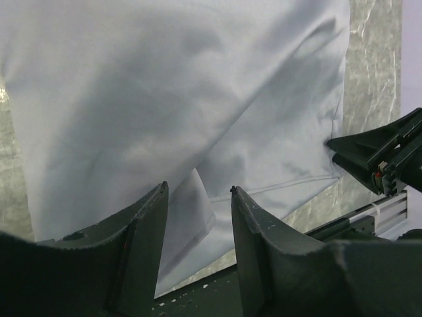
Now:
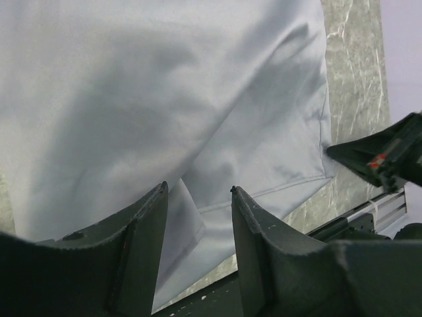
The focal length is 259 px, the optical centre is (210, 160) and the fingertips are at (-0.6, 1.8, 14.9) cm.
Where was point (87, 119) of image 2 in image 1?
[109, 99]
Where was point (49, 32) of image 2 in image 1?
[78, 4]
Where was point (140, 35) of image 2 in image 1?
[169, 15]
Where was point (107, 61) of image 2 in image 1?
[134, 39]
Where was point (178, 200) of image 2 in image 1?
[191, 189]
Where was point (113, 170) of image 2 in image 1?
[130, 152]
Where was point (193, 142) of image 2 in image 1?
[212, 131]
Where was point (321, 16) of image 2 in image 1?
[348, 11]
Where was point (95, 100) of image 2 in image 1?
[118, 80]
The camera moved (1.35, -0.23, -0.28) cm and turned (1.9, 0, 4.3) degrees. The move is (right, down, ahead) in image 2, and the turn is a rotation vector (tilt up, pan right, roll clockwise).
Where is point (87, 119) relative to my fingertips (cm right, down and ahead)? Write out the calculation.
Match in image 1: (109, 99)
Lens distortion: small
Corrected for the turn = (109, 99) rotated by (-1.9, 0, -4.3) degrees = (106, 116)
Shift in x = 106 - 87 = 19 px
Pixels from centre = 106 - 210 = -104 px
Depth = (focal length * move right - pixels from centre * move ahead) / shift = (259 * 1.35 - (-104) * (-0.28)) / 19 = (349.65 - 29.12) / 19 = 320.53 / 19 = 16.9 cm
Right of the camera = (x - centre x) * depth / focal length = (87 - 210) * 16.9 / 259 = -8.0 cm
Down from the camera = (y - centre y) * depth / focal length = (119 - 160) * 16.9 / 259 = -2.7 cm
From the fingertips = (right, down, depth) - fingertips = (-8.0, -2.7, 16.9) - (-0.6, 1.8, 14.9) = (-7.4, -4.5, 2.0) cm
Between the fingers? no
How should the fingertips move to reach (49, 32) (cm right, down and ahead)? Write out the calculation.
Match in image 1: (78, 4)
Lens distortion: small
Corrected for the turn = (78, 4) rotated by (-1.9, 0, -4.3) degrees = (70, 26)
Shift in x = 70 - 49 = 21 px
Pixels from centre = 70 - 210 = -140 px
Depth = (focal length * move right - pixels from centre * move ahead) / shift = (259 * 1.35 - (-140) * (-0.28)) / 21 = (349.65 - 39.2) / 21 = 310.45 / 21 = 14.8 cm
Right of the camera = (x - centre x) * depth / focal length = (49 - 210) * 14.8 / 259 = -9.2 cm
Down from the camera = (y - centre y) * depth / focal length = (32 - 160) * 14.8 / 259 = -7.3 cm
From the fingertips = (right, down, depth) - fingertips = (-9.2, -7.3, 14.8) - (-0.6, 1.8, 14.9) = (-8.6, -9.1, -0.1) cm
Between the fingers? no
